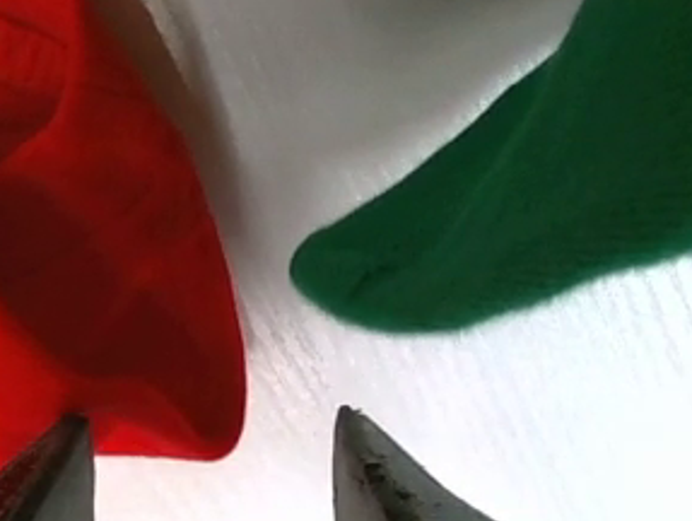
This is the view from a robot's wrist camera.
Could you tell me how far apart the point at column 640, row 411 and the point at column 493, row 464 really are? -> Looks like 2.9 cm.
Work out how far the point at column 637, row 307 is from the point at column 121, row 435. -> My estimate is 9.5 cm.
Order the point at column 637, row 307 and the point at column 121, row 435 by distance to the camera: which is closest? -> Pretty sure it's the point at column 121, row 435.
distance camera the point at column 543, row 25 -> 15.7 cm.
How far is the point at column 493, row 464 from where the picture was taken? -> Somewhere near 19.0 cm.
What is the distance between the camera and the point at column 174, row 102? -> The depth is 16.0 cm.
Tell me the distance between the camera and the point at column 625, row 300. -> It's roughly 17.7 cm from the lens.
